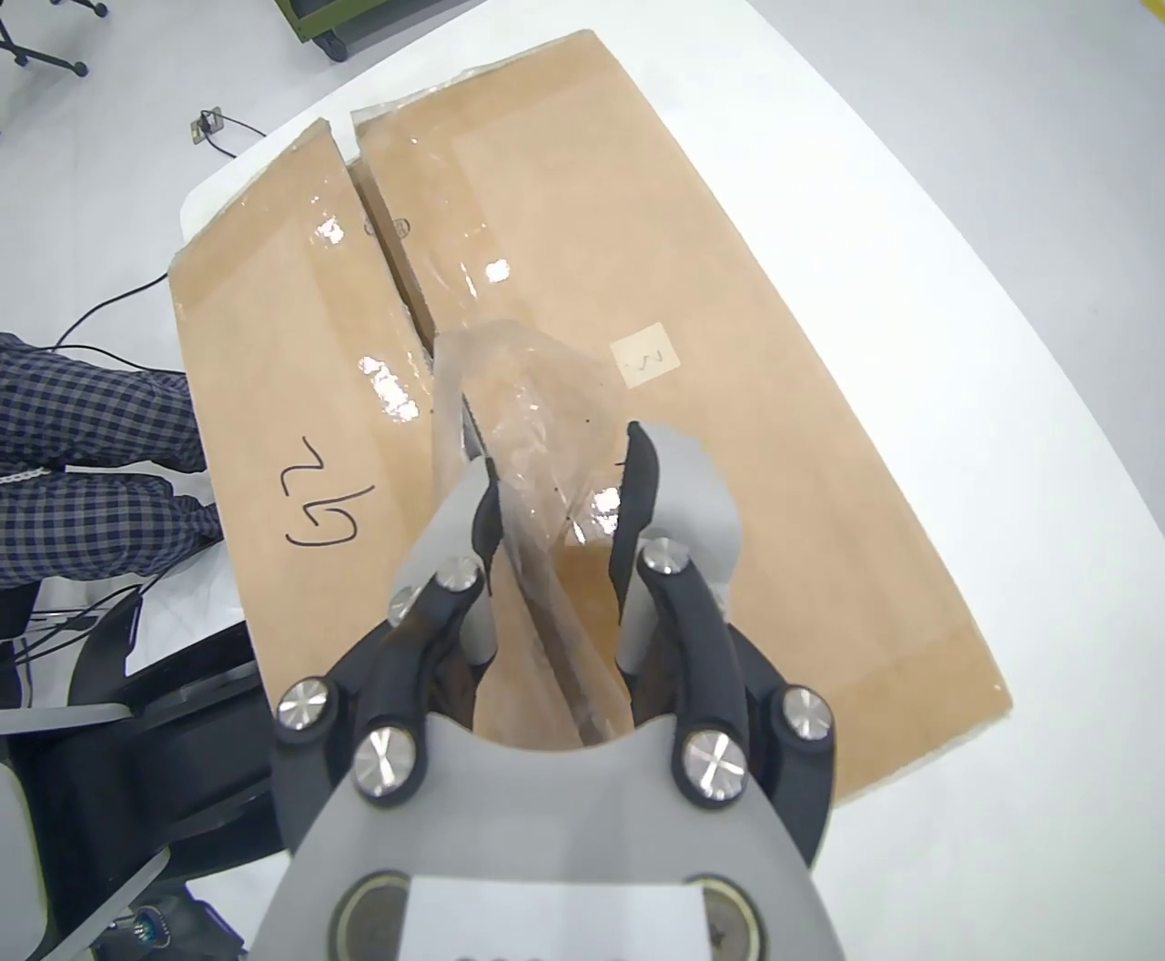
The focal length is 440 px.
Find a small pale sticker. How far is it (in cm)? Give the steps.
Pixel: (645, 360)
Opposite edges: (618, 367), (671, 343)
Size in the image = √((671 − 618)² + (367 − 343)²) = 58 px
True size ≈ 2.1 cm
Distance = focal length × true size / size in the image = 440 × 2.1 / 58 = 15.9 cm
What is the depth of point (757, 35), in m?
0.35
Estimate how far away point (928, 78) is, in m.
0.98
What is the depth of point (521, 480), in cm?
14.2
